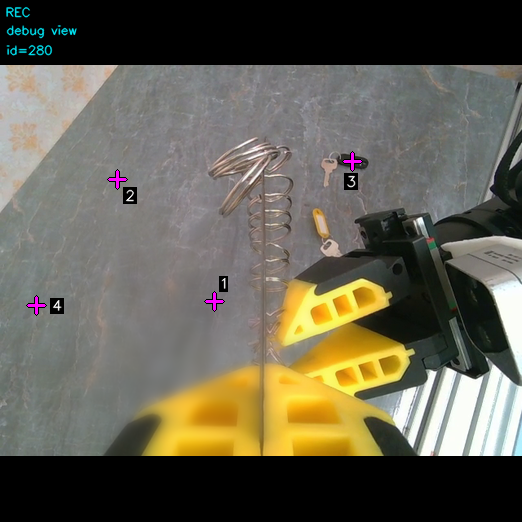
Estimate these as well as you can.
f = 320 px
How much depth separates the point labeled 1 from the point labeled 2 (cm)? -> 8.8 cm
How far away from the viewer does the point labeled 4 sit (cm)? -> 48.2 cm
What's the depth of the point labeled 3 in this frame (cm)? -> 51.0 cm
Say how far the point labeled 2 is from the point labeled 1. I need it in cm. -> 28.1 cm
